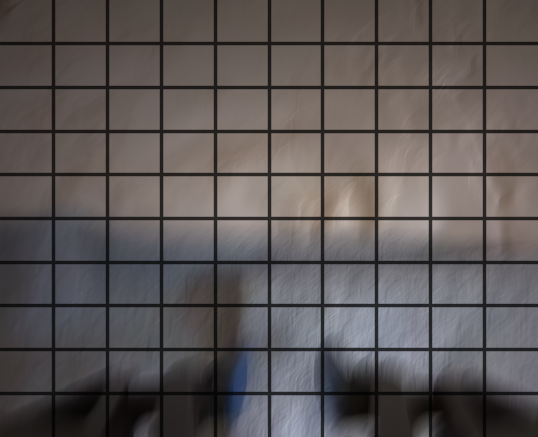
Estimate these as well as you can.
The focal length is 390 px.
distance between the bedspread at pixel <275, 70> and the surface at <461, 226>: 220mm.
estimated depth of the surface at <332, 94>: 319mm.
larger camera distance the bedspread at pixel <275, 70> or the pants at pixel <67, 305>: The bedspread.
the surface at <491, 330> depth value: 183mm.
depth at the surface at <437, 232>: 233mm.
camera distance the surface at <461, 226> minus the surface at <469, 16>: -184mm.
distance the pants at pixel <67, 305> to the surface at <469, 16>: 547mm.
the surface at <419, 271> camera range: 198mm.
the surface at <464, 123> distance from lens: 288mm.
